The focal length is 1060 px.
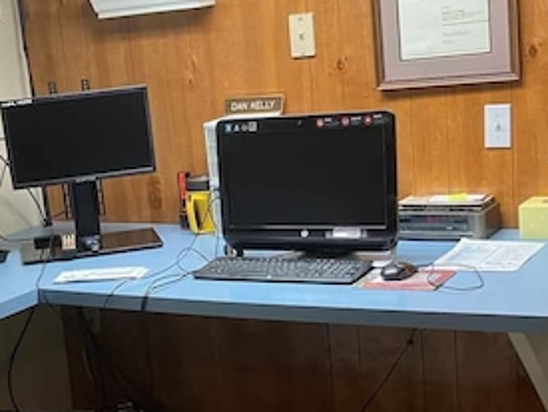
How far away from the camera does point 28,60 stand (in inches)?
148

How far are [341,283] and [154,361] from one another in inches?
53.9

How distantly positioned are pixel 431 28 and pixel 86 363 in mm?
1801

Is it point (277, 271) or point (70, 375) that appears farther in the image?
point (70, 375)

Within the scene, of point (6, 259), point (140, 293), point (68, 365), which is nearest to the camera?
point (140, 293)

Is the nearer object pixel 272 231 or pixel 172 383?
pixel 272 231

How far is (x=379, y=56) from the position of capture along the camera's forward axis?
10.4 feet

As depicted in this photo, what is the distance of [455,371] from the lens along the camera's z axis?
325cm

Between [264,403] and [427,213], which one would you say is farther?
[264,403]

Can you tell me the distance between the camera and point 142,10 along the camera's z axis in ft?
11.3

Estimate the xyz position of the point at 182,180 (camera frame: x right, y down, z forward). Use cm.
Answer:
(-30, -8, 353)

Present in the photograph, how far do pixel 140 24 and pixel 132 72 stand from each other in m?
0.16

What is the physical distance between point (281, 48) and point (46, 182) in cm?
82

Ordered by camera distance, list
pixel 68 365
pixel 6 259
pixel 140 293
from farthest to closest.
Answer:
pixel 68 365, pixel 6 259, pixel 140 293

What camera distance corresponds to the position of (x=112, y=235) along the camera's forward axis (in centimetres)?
339

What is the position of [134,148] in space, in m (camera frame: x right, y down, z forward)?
(-0.43, -0.18, 3.25)

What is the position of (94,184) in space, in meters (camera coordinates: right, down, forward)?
(-0.55, -0.07, 3.27)

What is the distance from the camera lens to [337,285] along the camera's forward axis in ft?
8.58

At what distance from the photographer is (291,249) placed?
299 cm

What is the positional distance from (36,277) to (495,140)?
53.1 inches

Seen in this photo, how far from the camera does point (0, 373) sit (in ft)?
11.9

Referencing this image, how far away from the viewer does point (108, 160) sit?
10.6 feet

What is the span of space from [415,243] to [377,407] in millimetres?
672
